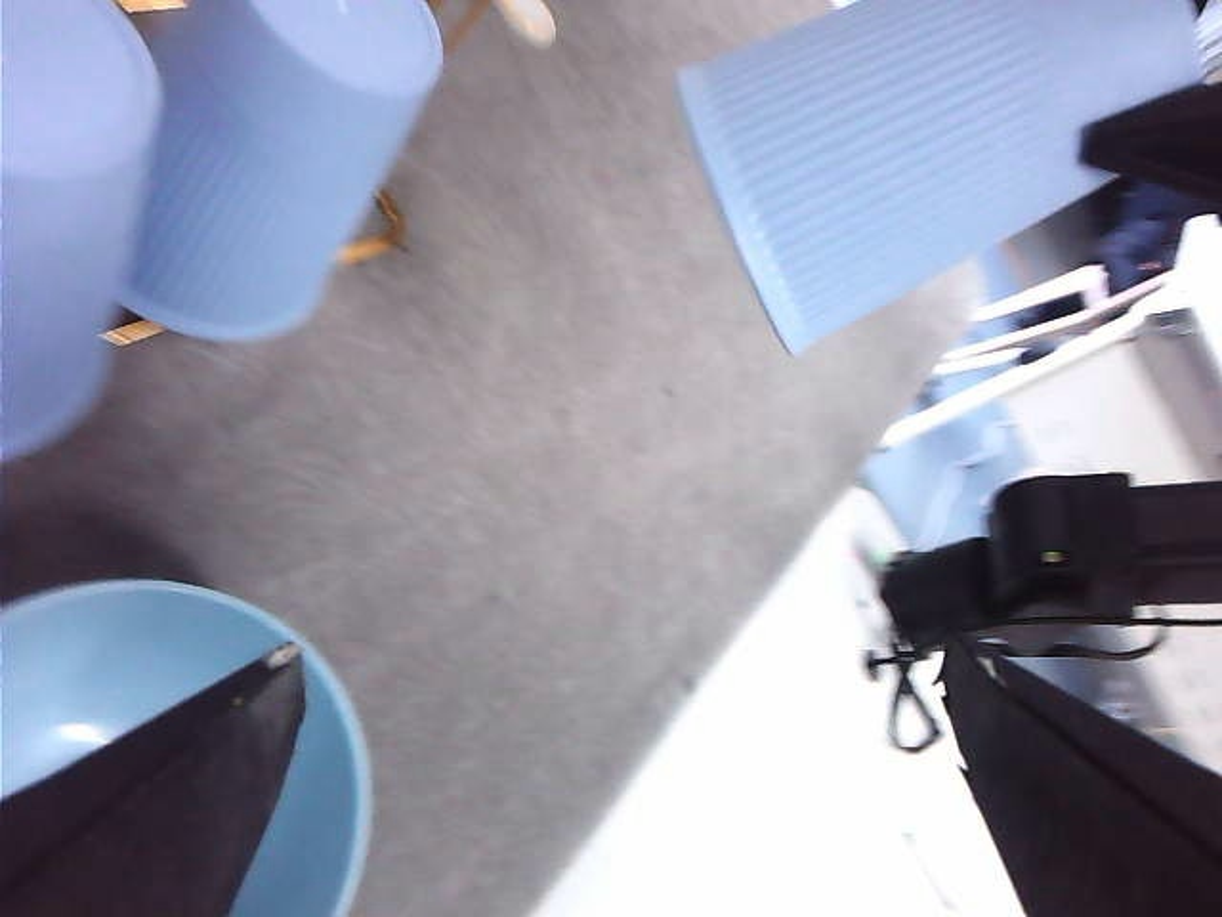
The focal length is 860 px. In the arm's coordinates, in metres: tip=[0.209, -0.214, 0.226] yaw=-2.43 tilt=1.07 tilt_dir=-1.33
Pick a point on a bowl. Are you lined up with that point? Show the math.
Bowl: at (333, 782)
Spot straight below the gripper: (180, 841)
Gap right in the image: about 0.024 m
Gap up in the image: about 0.012 m
Image right, in the arm's axes = (cos(yaw), sin(yaw)) = (cos(-2.43), sin(-2.43)) = (-0.757, -0.653)
Image up, in the arm's axes = (-sin(yaw), cos(yaw)) = (0.653, -0.757)
Move = gap right * image right + gap up * image up = 0.024 * (-0.757, -0.653) + 0.012 * (0.653, -0.757) = (-0.010, -0.025) m
Target = tip + move = (0.209, -0.214) + (-0.010, -0.025) = (0.199, -0.239) m
Length of the move = sqrt((-0.010)^2 + (-0.025)^2) = 0.027 m
Lined up (within 0.02 m)? 0.027 >= 0.02, so no
